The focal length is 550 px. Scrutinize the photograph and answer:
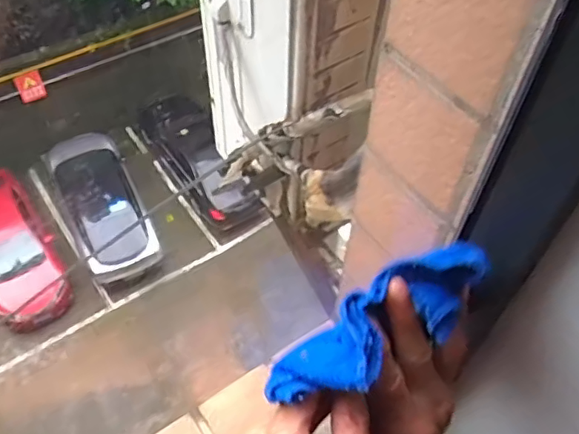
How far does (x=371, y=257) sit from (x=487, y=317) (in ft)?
0.587

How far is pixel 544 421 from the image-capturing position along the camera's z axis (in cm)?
44.1

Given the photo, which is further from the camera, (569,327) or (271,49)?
(271,49)

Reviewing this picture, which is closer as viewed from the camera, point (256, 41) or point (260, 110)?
point (256, 41)

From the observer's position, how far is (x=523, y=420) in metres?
0.462

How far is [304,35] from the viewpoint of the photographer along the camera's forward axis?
63.2 cm

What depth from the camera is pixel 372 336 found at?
11.54 inches

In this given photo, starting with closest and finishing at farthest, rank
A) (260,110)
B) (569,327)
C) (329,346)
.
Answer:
1. (329,346)
2. (569,327)
3. (260,110)

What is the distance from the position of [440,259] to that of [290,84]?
0.435 m

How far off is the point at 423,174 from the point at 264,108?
1.336 feet

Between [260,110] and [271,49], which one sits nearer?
[271,49]

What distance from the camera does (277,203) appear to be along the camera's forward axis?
93.7 cm

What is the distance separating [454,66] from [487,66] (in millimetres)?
29

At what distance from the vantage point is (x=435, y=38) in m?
0.357

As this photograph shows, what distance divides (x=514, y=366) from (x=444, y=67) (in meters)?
0.240

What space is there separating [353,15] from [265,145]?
0.713ft

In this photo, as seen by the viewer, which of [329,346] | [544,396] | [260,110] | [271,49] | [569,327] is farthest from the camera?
[260,110]

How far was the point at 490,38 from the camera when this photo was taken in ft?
1.046

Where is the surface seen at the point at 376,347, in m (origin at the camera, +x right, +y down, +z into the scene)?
(0.046, 0.069, 0.293)

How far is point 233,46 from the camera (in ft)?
2.547

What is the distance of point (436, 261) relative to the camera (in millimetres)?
315

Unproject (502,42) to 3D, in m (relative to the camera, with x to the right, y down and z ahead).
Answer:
(0.120, -0.099, 0.313)

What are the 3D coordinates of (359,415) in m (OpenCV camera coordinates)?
(0.038, 0.108, 0.303)
